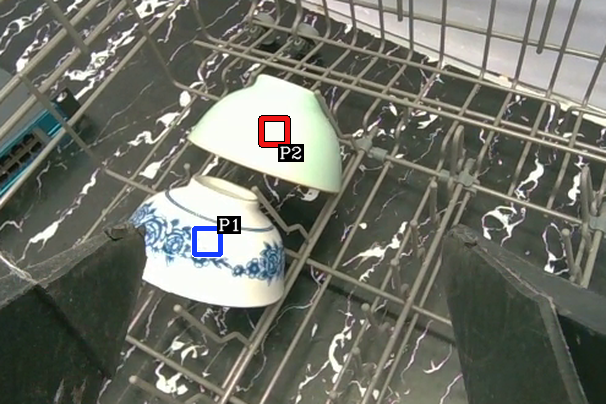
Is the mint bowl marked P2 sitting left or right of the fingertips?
left
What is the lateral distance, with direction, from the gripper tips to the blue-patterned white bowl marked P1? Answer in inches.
2.2in to the left
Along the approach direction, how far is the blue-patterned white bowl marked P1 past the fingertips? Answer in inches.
3.5in
